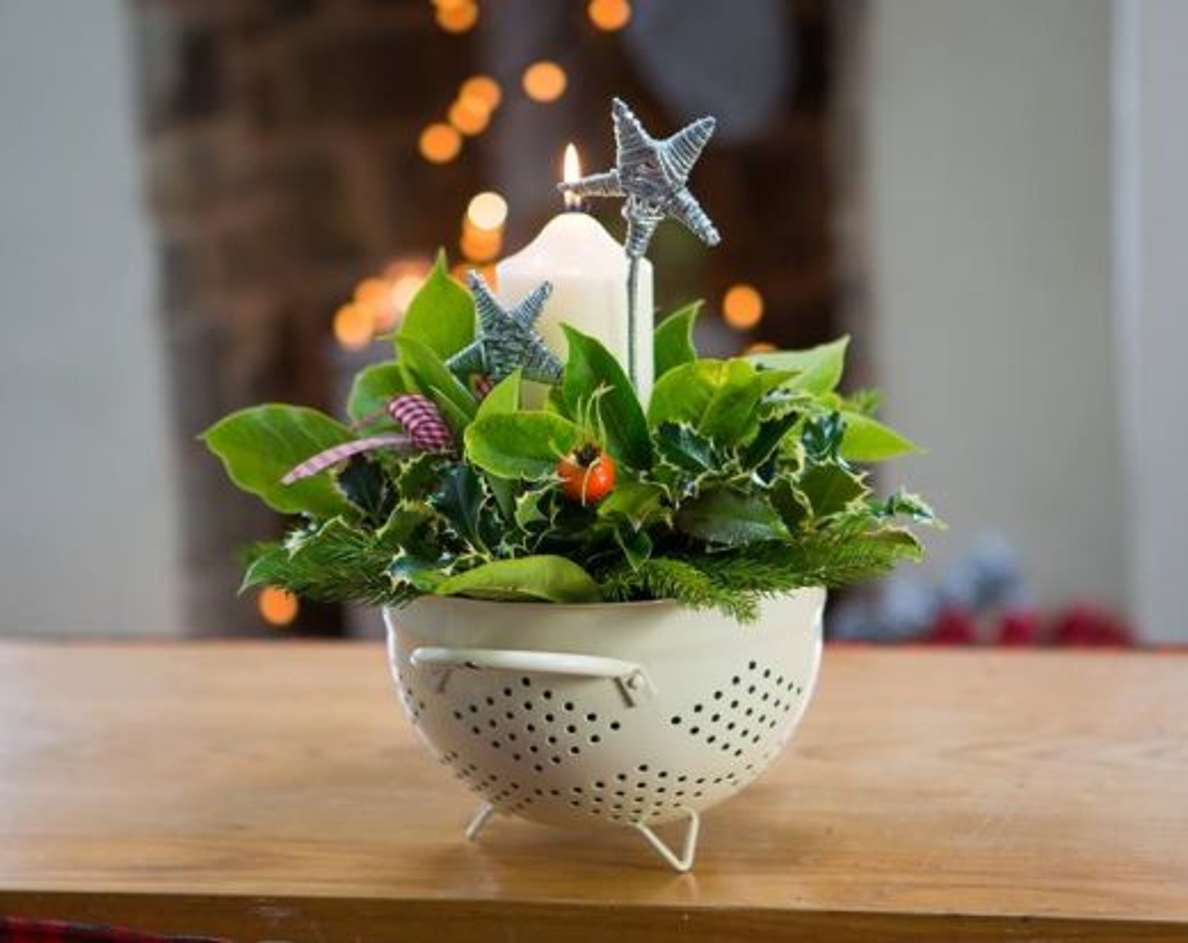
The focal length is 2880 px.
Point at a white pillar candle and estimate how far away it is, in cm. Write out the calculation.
Location: (583, 291)
Edge pixels: (535, 238), (654, 371)
Span in pixels = sqrt((654 - 535)^2 + (371 - 238)^2) = 178 px
Real span: about 9.3 cm
Depth = focal length * real span / span in pixels = 2880 * 9.3 / 178 = 150.5 cm
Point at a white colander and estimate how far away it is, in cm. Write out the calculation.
Location: (604, 704)
Edge pixels: (403, 699), (805, 704)
Span in pixels = sqrt((805 - 403)^2 + (704 - 699)^2) = 402 px
Real span: about 20.3 cm
Depth = focal length * real span / span in pixels = 2880 * 20.3 / 402 = 145.4 cm
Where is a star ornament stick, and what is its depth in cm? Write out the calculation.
Location: (652, 179)
Edge pixels: (617, 99), (711, 245)
Span in pixels = sqrt((711 - 617)^2 + (245 - 99)^2) = 174 px
Real span: about 9.0 cm
Depth = focal length * real span / span in pixels = 2880 * 9.0 / 174 = 149.0 cm
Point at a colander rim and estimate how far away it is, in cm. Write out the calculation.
Location: (563, 606)
Edge pixels: (384, 606), (823, 592)
Span in pixels = sqrt((823 - 384)^2 + (606 - 592)^2) = 439 px
Real span: about 21.9 cm
Depth = focal length * real span / span in pixels = 2880 * 21.9 / 439 = 143.7 cm
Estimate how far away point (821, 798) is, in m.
1.598
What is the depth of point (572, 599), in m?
1.446
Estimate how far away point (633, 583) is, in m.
1.437
